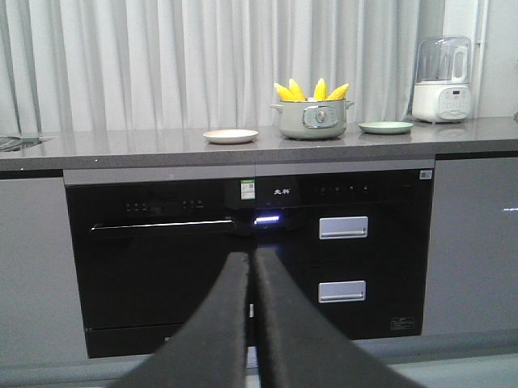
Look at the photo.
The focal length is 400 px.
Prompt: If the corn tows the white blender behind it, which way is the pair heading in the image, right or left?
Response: left

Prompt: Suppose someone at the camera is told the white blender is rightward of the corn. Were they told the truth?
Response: yes

